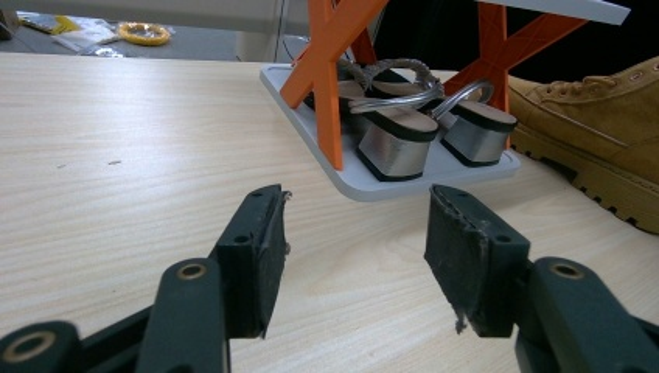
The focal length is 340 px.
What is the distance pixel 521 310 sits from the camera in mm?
70

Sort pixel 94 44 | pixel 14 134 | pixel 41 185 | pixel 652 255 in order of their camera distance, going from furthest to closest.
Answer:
pixel 94 44, pixel 652 255, pixel 14 134, pixel 41 185

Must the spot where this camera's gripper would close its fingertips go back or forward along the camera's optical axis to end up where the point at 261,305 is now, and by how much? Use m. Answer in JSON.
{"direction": "back", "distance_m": 0.038}

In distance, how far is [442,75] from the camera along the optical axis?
0.630 meters

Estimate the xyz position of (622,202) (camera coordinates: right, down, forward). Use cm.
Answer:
(32.6, 1.8, 37.1)

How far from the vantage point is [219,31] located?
7.658ft

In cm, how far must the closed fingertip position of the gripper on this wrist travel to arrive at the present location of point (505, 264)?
5.1

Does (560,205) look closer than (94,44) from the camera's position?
Yes

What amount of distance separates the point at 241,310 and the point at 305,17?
5.658ft

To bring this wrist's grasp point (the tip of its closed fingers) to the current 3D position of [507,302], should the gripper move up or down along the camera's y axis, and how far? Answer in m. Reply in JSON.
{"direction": "down", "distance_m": 0.018}

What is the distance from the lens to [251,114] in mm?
358

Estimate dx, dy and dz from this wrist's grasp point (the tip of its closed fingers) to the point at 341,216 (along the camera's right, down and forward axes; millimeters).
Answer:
(0, 17, 154)

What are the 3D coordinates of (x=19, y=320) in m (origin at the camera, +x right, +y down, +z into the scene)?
(-0.148, 0.064, 0.160)

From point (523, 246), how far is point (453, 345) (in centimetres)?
16.1

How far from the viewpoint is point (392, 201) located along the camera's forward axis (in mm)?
298

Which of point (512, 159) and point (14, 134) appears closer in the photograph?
point (14, 134)

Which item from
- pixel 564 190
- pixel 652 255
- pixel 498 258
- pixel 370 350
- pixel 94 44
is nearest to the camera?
pixel 498 258

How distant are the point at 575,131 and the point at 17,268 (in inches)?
20.36

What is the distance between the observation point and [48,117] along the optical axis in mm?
278

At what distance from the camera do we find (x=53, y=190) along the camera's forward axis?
0.222 metres

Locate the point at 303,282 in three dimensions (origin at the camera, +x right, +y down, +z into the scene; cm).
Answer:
(-1.6, 6.1, 21.4)

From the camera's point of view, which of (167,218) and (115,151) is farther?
(115,151)

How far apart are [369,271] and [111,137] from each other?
0.234 metres

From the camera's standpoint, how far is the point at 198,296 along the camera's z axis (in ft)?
0.199

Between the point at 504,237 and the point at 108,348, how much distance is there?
82 mm

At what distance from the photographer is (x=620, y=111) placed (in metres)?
0.362

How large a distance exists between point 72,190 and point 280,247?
0.682 ft
